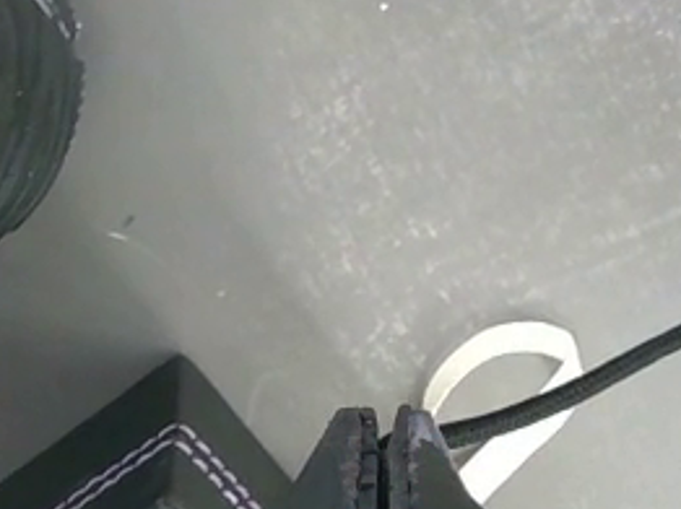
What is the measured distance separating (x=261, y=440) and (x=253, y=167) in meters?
0.072

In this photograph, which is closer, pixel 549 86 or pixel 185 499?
pixel 185 499

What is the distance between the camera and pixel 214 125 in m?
0.242

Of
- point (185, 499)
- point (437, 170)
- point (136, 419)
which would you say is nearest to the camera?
point (185, 499)

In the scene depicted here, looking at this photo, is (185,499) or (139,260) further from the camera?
(139,260)

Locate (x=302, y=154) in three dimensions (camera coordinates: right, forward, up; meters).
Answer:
(-0.009, 0.246, 0.024)

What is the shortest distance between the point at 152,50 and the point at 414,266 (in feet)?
0.269

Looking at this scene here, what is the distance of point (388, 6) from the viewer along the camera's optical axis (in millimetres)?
240

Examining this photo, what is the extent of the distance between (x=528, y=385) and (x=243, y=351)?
76mm

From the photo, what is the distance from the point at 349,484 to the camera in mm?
109

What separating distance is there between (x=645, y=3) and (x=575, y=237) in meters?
0.060

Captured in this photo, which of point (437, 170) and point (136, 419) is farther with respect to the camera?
point (437, 170)

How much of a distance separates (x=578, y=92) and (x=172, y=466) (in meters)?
0.133

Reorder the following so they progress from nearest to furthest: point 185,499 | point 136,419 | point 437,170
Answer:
point 185,499
point 136,419
point 437,170

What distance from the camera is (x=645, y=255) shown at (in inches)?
10.41

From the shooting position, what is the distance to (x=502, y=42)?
24.5 centimetres

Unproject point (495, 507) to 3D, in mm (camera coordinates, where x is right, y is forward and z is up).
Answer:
(43, 278, -71)

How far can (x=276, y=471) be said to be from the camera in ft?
0.849

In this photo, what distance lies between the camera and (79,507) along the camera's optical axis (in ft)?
0.674

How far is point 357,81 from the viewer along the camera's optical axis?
0.243 m

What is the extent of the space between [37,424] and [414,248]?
104mm

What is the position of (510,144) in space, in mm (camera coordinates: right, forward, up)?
(42, 252, 27)

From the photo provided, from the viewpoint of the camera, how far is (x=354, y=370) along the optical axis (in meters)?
0.262
